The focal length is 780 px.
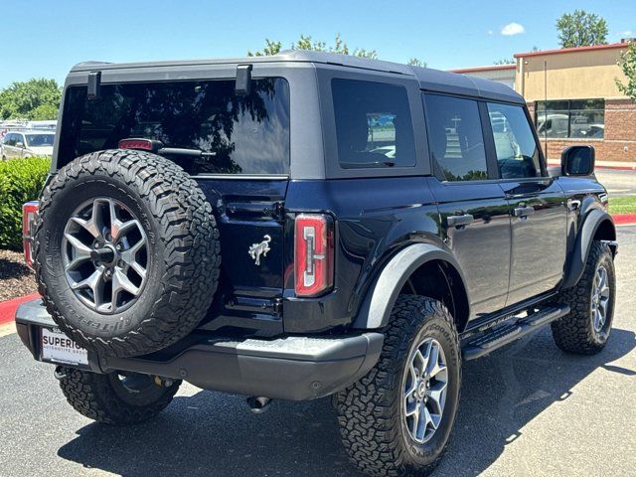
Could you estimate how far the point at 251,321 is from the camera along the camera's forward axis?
348cm

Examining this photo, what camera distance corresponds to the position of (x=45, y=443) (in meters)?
4.34

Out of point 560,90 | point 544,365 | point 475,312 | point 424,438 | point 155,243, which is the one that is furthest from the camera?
point 560,90

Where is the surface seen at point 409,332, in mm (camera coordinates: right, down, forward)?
(436, 445, 3689)

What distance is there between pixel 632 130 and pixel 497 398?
36023mm

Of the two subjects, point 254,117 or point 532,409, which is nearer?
point 254,117

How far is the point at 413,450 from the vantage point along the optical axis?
12.3ft

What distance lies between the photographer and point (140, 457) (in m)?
4.16

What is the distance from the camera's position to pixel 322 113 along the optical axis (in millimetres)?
3520

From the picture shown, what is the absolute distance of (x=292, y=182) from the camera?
3.43 m

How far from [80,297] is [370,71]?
5.92 feet

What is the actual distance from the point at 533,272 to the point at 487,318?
0.60 meters

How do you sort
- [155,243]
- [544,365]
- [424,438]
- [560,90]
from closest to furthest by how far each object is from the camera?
[155,243] → [424,438] → [544,365] → [560,90]

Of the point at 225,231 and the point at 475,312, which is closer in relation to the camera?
the point at 225,231

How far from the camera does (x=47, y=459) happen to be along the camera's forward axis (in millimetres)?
4121

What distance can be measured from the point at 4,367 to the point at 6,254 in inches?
157

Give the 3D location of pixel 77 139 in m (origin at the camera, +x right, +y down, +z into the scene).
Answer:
(-1.32, -0.54, 4.28)

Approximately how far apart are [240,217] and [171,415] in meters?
1.88

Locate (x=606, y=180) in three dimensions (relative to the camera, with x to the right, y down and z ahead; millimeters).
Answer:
(10473, -2109, 28250)

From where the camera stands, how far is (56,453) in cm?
420

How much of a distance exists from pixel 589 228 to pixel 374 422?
10.2ft

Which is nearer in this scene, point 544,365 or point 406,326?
point 406,326

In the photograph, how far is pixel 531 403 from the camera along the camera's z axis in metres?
5.02
